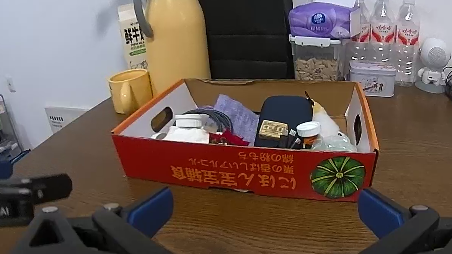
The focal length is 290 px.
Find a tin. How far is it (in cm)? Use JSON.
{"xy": [372, 77], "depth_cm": 58.9}
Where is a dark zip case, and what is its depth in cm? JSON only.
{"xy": [283, 113], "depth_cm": 38.0}
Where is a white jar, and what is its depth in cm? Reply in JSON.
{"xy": [187, 127], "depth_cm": 38.2}
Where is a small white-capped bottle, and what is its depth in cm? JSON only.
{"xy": [308, 133], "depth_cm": 33.6}
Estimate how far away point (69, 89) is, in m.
1.022
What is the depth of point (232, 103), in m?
0.454
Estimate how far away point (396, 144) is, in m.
0.424
